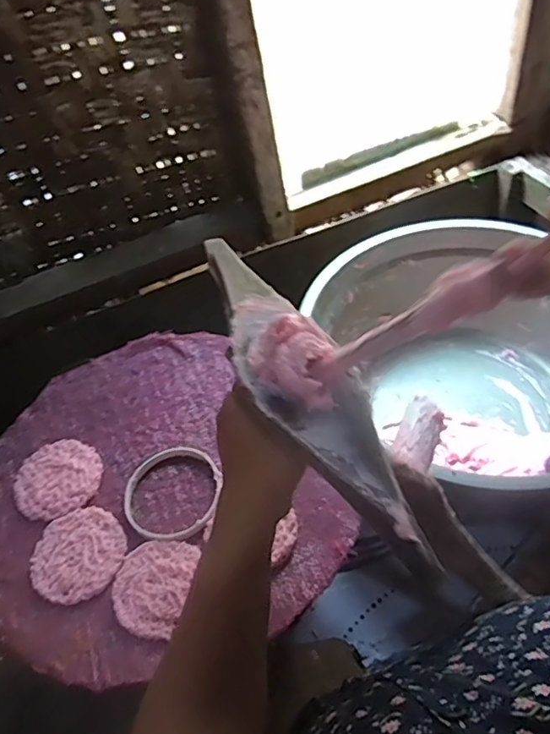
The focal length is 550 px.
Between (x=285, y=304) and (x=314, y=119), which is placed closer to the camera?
(x=285, y=304)

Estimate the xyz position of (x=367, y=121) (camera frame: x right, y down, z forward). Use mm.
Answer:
(192, -500, 1146)

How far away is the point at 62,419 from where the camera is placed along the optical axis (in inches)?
22.46

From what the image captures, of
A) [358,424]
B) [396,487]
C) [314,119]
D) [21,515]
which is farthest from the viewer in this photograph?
[314,119]

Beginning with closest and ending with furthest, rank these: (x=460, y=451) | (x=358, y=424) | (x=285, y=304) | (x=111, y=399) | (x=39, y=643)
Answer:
1. (x=358, y=424)
2. (x=285, y=304)
3. (x=39, y=643)
4. (x=111, y=399)
5. (x=460, y=451)

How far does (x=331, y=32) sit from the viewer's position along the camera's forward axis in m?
1.071

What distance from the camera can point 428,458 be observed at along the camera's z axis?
415mm

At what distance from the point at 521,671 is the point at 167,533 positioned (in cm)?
29.8

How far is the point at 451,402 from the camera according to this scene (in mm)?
790

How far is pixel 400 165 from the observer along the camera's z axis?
92.2cm

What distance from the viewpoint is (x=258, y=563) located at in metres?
0.322

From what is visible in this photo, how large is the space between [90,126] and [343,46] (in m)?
0.568

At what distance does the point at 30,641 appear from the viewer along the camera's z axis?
1.396ft

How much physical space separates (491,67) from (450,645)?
95.9 cm

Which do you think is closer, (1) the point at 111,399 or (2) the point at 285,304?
(2) the point at 285,304

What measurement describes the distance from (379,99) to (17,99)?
2.262ft

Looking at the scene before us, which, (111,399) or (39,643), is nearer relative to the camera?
(39,643)

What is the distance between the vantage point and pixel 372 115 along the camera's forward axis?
1139mm

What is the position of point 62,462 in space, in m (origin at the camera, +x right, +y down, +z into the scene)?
(-0.202, 0.092, 0.531)

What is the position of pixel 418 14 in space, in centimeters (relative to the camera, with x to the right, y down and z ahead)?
(25.2, -61.0, 98.1)

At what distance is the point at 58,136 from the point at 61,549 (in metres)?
0.558

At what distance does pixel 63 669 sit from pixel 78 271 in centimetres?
58.8

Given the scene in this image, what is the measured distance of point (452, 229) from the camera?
0.750 m
